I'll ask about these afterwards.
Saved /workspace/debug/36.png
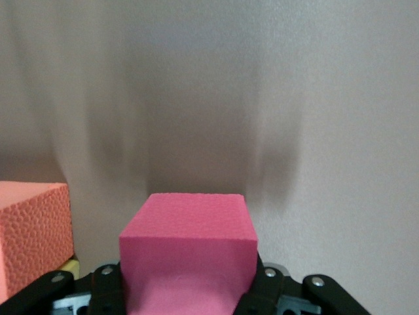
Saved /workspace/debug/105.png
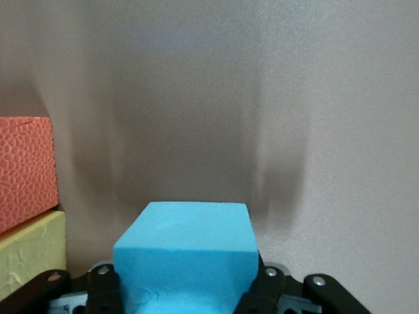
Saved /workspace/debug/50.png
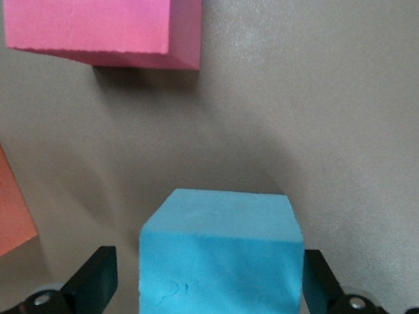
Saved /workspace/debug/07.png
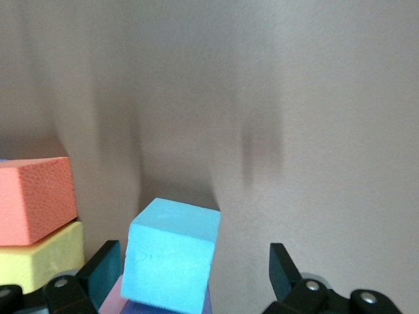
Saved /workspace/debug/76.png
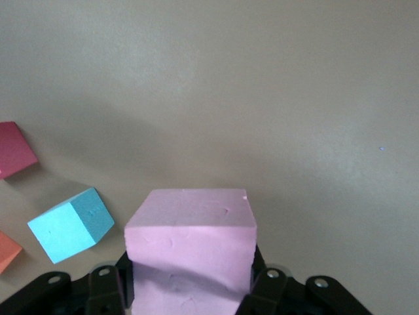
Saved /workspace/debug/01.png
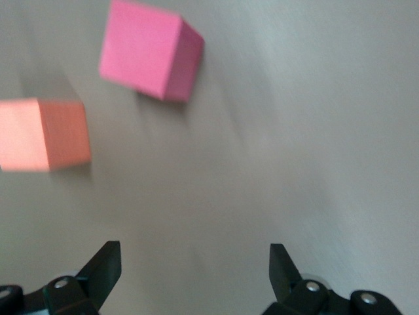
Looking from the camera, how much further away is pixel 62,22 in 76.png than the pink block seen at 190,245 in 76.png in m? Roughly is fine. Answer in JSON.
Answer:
{"value_m": 0.18}
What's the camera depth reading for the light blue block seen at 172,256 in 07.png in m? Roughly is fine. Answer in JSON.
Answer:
{"value_m": 0.16}
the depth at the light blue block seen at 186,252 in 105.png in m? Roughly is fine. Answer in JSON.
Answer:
{"value_m": 0.11}
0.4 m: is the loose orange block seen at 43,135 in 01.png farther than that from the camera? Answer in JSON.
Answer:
{"value": false}
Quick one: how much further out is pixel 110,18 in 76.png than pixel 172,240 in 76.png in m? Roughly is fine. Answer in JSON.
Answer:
{"value_m": 0.18}
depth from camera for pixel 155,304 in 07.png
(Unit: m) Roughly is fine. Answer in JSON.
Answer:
{"value_m": 0.16}
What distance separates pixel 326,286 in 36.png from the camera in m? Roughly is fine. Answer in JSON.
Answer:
{"value_m": 0.10}
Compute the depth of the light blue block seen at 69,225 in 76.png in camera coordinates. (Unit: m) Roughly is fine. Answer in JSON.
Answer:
{"value_m": 0.29}
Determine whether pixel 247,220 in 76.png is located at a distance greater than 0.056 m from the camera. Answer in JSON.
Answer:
{"value": true}
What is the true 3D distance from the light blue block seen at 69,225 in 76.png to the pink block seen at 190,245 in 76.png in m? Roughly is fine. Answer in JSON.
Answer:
{"value_m": 0.24}
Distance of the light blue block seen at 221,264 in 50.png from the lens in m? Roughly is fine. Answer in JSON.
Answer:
{"value_m": 0.12}
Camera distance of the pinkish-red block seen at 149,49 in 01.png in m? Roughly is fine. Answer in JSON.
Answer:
{"value_m": 0.19}
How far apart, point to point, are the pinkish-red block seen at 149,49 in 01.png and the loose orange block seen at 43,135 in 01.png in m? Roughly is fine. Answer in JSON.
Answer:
{"value_m": 0.13}
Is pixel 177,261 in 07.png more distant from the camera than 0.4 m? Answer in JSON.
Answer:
{"value": false}
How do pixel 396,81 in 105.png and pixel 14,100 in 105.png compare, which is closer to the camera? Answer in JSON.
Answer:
{"value": "pixel 396,81 in 105.png"}
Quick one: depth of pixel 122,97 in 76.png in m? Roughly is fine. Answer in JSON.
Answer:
{"value_m": 0.32}
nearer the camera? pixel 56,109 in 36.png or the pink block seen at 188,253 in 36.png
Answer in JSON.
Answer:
{"value": "pink block seen at 188,253 in 36.png"}
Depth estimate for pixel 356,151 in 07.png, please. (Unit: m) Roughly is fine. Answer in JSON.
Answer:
{"value_m": 0.21}
